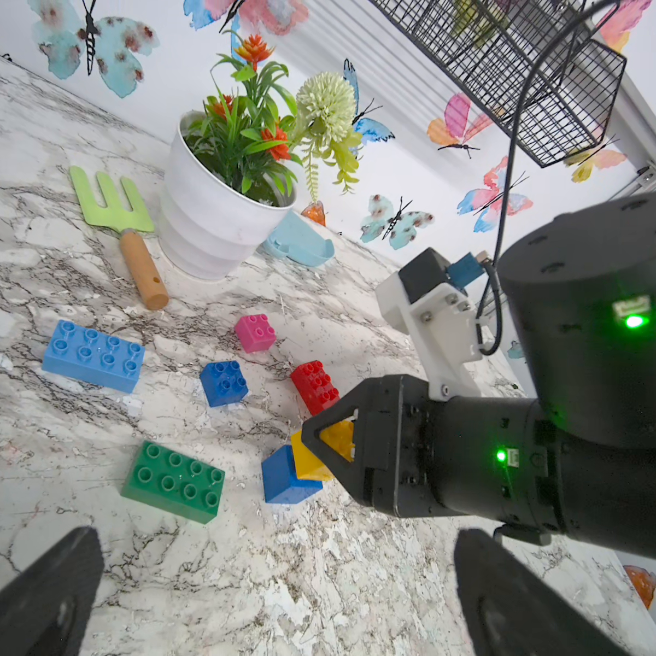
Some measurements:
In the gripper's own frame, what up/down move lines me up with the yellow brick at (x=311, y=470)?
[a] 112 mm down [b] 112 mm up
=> a
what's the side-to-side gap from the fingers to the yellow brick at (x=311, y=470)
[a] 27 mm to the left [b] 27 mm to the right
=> b
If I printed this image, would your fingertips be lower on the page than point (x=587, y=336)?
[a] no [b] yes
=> b
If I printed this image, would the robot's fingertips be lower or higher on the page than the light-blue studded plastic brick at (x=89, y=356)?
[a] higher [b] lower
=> b
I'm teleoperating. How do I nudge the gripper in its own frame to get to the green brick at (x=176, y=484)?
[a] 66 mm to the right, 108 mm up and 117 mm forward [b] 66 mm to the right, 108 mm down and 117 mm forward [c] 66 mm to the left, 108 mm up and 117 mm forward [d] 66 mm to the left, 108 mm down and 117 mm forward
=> d
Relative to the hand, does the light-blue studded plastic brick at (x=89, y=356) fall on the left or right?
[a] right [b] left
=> b
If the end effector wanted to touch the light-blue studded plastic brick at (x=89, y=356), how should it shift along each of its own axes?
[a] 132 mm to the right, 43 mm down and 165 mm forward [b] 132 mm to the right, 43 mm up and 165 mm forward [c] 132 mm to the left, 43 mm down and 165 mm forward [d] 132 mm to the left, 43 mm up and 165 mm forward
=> c
